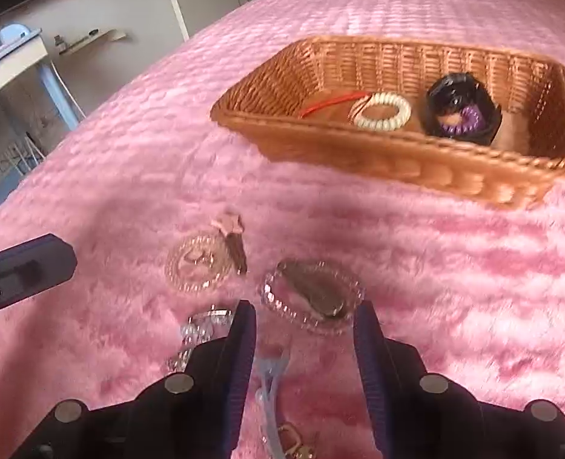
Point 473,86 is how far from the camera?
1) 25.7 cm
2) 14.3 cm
1) 25.7 cm

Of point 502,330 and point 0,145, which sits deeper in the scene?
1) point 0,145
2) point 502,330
1) point 0,145

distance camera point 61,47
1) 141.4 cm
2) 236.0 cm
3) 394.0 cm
1) 141.4 cm

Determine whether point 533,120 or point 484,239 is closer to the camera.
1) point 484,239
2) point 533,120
1) point 484,239

